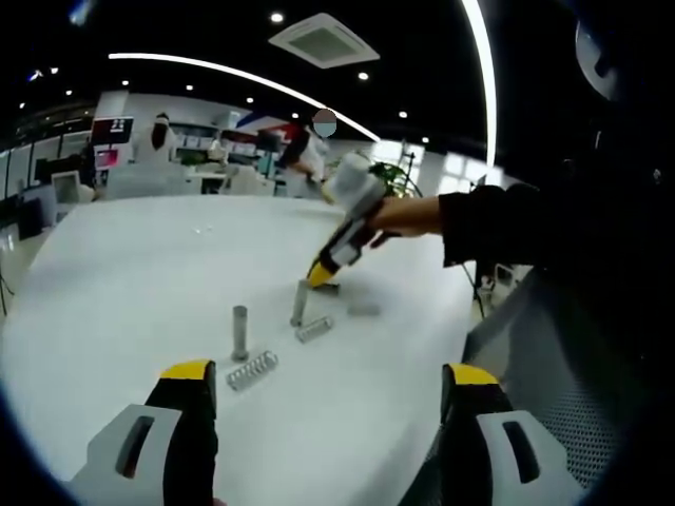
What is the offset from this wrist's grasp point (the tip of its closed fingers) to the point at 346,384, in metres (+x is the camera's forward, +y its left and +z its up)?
(0.074, -0.008, -0.060)

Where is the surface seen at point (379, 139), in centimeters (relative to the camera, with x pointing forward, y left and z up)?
(466.9, -105.1, 285.2)

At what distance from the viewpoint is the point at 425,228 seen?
28.8 centimetres

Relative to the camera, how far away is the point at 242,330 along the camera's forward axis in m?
0.172

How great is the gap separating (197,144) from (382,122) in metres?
3.992

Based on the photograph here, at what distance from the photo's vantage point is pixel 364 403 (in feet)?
0.559

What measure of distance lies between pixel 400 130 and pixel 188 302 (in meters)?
5.286

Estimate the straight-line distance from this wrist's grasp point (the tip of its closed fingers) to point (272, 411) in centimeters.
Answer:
8.6

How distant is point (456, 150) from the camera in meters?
3.836

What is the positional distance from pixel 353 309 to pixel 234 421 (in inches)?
9.15

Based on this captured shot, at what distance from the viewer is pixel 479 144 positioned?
3433 millimetres

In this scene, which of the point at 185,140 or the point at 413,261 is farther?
the point at 185,140

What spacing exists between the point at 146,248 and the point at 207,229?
200 millimetres

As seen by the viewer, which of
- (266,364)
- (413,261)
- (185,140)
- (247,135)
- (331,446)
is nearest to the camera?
(331,446)

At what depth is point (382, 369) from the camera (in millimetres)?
217

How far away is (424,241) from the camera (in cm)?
105.7

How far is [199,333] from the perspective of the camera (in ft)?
0.644

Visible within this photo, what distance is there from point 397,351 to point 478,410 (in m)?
0.204

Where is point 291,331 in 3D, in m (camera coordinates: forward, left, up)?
(0.245, 0.050, -0.083)

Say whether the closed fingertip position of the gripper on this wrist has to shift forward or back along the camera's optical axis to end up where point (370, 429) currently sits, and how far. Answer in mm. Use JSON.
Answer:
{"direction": "forward", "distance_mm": 28}

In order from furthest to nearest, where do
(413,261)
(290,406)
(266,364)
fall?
(413,261)
(266,364)
(290,406)

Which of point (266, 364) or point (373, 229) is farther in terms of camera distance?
point (373, 229)

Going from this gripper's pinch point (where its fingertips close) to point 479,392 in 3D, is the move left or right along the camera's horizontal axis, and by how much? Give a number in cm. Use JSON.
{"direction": "right", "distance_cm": 5.8}

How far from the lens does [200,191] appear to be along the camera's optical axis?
2541 millimetres

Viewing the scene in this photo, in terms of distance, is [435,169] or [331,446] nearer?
[331,446]

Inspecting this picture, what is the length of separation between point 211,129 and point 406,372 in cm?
500.7

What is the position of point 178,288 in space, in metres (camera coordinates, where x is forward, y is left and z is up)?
(0.254, 0.217, -0.039)
